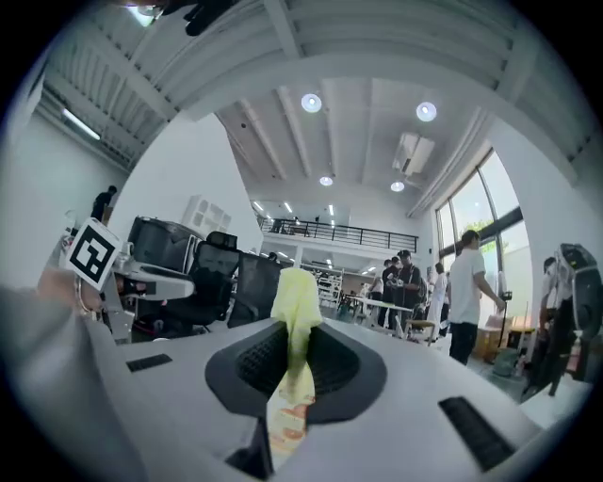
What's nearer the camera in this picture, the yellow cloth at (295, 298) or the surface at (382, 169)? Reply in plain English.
I'd say the yellow cloth at (295, 298).
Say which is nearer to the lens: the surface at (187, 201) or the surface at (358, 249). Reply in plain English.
The surface at (187, 201) is closest.
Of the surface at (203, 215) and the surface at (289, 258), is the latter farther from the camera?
Yes
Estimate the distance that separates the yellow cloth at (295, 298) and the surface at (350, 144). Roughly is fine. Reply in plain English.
That's roughly 6.3 metres.
